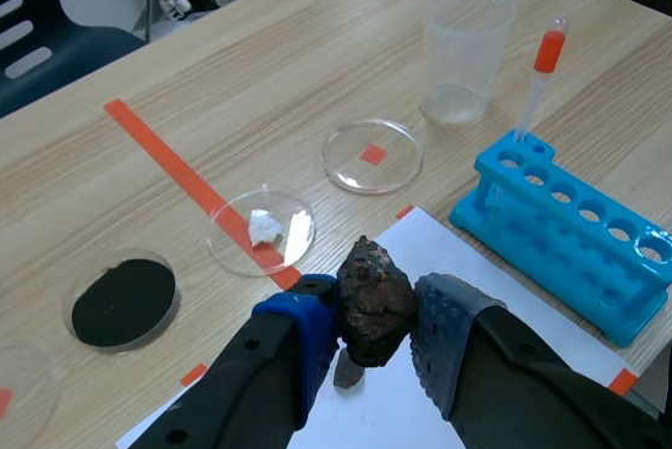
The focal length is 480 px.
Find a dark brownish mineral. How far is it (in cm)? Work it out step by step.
Position in the image: (379, 306)
Endpoints: (340, 302), (416, 300)
Apparent span = √((416 − 340)² + (302 − 300)²) = 76 px
Real span ≈ 2.2 cm
Distance = focal length × real span ÷ apparent span = 480 × 2.2 ÷ 76 = 13.9 cm
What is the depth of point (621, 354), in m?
0.33
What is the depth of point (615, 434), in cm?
7.4
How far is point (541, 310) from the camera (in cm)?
35.3
